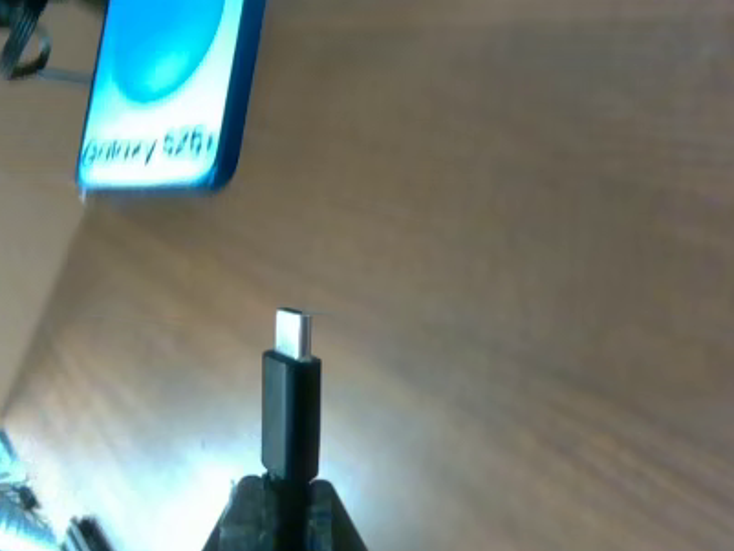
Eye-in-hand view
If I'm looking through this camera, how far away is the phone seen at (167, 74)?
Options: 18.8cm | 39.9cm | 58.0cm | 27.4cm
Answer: 18.8cm
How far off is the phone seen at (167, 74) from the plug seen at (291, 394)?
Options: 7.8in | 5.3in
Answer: 5.3in
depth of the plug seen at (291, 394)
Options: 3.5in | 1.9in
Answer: 3.5in
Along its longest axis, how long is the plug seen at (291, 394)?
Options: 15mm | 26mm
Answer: 26mm
